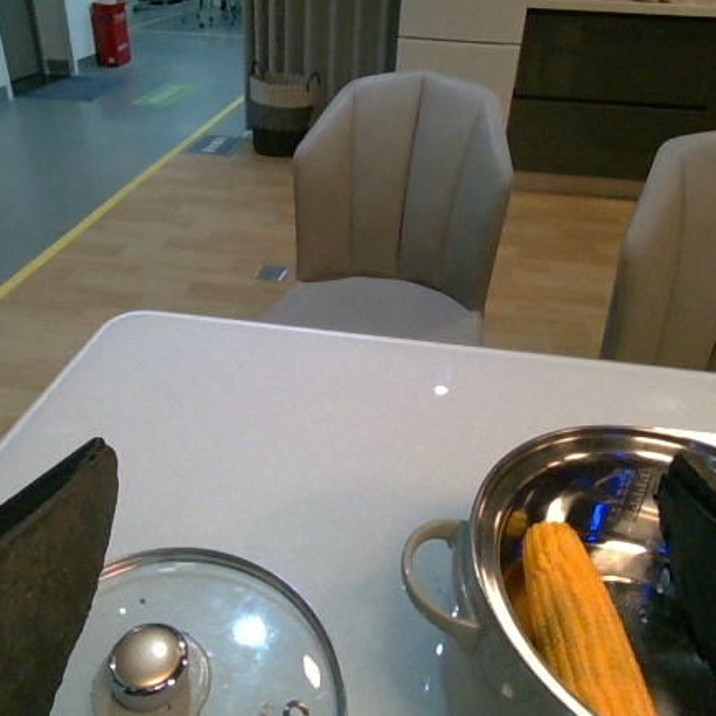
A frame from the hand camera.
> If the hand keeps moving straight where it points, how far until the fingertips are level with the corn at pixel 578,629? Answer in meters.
Estimated 0.139 m.
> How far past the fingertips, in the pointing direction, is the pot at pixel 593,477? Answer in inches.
I'd say 9.9 in.
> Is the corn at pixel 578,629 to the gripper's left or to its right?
Right, that's it.
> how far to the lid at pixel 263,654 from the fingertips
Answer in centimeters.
I estimate 40.1 cm.
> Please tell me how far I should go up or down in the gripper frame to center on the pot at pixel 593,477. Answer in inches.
The up/down move of the end effector in its own frame that lines it up with the pot at pixel 593,477 is 9.3 in down.
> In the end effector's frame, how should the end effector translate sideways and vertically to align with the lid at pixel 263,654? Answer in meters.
The alignment correction needed for the lid at pixel 263,654 in the end effector's frame is 0.051 m to the left and 0.345 m down.
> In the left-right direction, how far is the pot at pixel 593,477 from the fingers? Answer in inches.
Best guess: 6.7 in to the right.
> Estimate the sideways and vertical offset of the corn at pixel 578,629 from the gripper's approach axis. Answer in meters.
It's 0.123 m to the right and 0.236 m down in the gripper's frame.
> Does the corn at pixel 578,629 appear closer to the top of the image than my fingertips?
No.
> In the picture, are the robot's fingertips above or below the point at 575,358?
In the picture, the robot's fingertips are below the point at 575,358.
